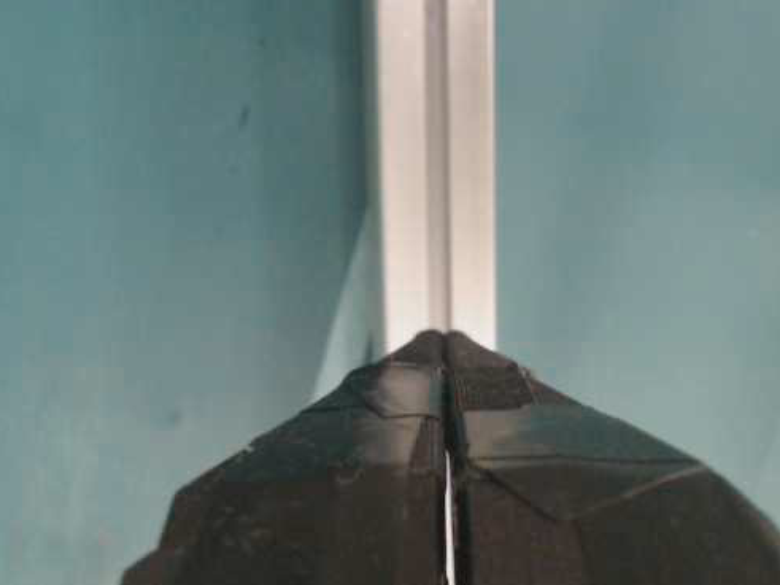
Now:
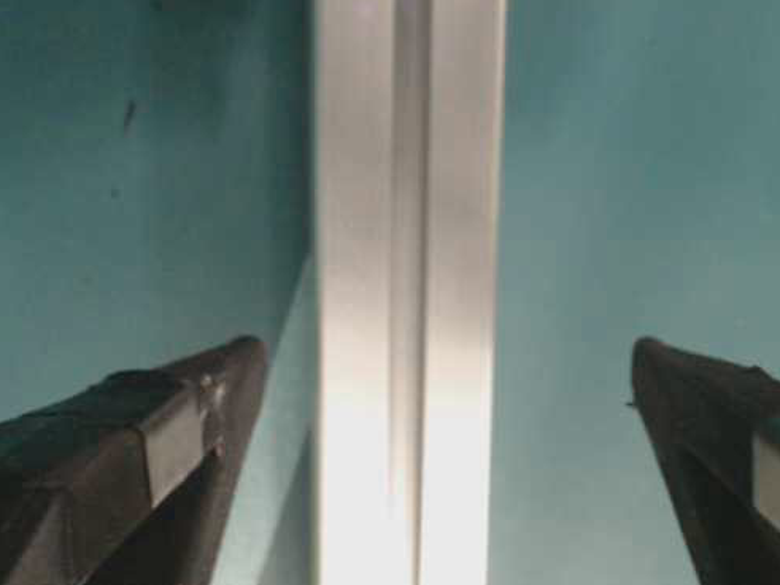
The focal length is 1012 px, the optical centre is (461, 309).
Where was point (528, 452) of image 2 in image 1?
[526, 354]
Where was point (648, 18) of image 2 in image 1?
[593, 44]
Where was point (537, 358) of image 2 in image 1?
[529, 285]
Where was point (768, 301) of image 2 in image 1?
[692, 239]
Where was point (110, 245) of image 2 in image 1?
[232, 214]
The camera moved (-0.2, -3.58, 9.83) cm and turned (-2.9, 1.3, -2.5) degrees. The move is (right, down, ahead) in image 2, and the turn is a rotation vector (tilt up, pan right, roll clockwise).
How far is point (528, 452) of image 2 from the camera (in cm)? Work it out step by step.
In image 1: (526, 354)
Lens distortion: small
Without the rotation = (526, 354) rotated by (2.9, -1.3, 2.5) degrees = (502, 305)
Shift in y = 305 − 452 = -147 px
Pixels from centre = 305 − 309 = -4 px
Depth = (focal length × move down − pixels from centre × move ahead) ÷ shift = (1012 × (-3.58) − (-4) × 9.83) ÷ (-147) = (-3622.96 − (-39.32)) ÷ (-147) = -3583.64 ÷ (-147) = 24.4 cm
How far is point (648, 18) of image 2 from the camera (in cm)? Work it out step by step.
In image 1: (593, 44)
Lens distortion: small
Without the rotation = (593, 44) rotated by (2.9, -1.3, 2.5) degrees = (584, -5)
Shift in x = 584 − 648 = -64 px
Pixels from centre = 584 − 461 = 123 px
Depth = (focal length × move right − pixels from centre × move ahead) ÷ shift = (1012 × (-0.2) − 123 × 9.83) ÷ (-64) = (-202.4 − 1209.09) ÷ (-64) = -1411.49 ÷ (-64) = 22.1 cm
